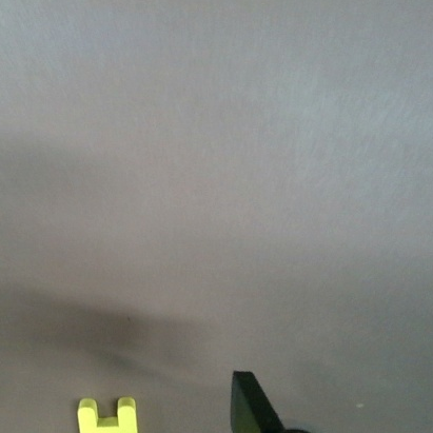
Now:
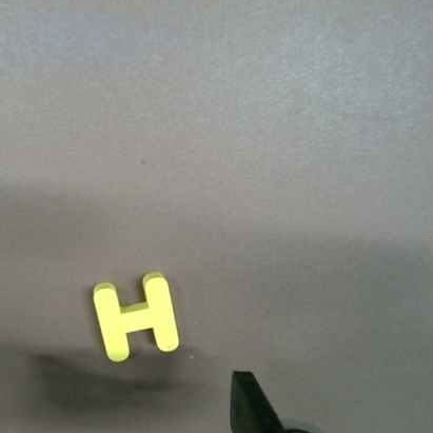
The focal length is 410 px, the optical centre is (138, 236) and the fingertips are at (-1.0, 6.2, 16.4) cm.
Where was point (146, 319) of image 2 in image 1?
out of view
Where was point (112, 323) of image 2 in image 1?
[89, 432]
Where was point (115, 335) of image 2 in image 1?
out of view
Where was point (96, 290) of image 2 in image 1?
[80, 406]
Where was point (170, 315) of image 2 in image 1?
out of view
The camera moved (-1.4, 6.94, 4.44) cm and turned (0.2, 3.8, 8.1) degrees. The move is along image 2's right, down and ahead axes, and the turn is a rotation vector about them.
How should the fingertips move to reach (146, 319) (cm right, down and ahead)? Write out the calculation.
Same point in image 1: out of view, so can't triangulate
Depth ≈ 15.9 cm
Right of the camera = (x - centre x) * depth / focal length = (146 - 138) * 15.9 / 410 = 0.3 cm
Down from the camera = (y - centre y) * depth / focal length = (319 - 236) * 15.9 / 410 = 3.2 cm
From the fingertips = (right, down, depth) - fingertips = (0.3, 3.2, 15.9) - (-1.0, 6.2, 16.4) = (1.3, -3.0, -0.5) cm
Would the fingertips close on that exact spot? no
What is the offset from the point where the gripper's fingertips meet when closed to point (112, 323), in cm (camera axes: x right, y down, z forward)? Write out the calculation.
Same point in image 1: (89, 432)
Lens distortion: small
Corrected for the turn = (89, 432) rotated by (-0.2, -3.8, -8.1) degrees = (90, 442)
Parallax in y = 442 - 323 = 119 px
Pixels from centre = 442 - 236 = 206 px
Depth = (focal length * move down - pixels from centre * move ahead) / parallax = (410 * 6.94 - 206 * 4.44) / 119 = (2845.4 - 914.64) / 119 = 1930.76 / 119 = 16.2 cm
Right of the camera = (x - centre x) * depth / focal length = (112 - 138) * 16.2 / 410 = -1.0 cm
Down from the camera = (y - centre y) * depth / focal length = (323 - 236) * 16.2 / 410 = 3.4 cm
From the fingertips = (right, down, depth) - fingertips = (-1.0, 3.4, 16.2) - (-1.0, 6.2, 16.4) = (0.0, -2.8, -0.2) cm
Would the fingertips close on that exact spot? no
